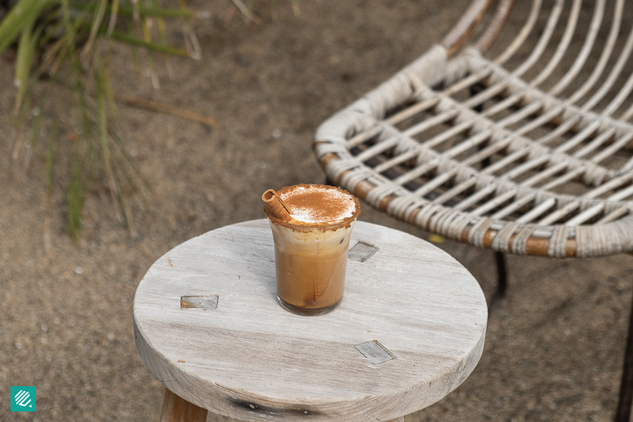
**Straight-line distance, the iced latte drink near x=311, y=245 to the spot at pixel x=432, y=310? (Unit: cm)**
14.3 cm.

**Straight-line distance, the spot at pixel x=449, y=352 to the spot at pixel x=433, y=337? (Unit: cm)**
2.3 cm.

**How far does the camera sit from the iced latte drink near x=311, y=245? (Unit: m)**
0.868 m.

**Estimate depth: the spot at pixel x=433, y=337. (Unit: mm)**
885 mm.

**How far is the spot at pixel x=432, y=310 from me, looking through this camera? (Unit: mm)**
917 mm.

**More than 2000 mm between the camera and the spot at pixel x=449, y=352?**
No.

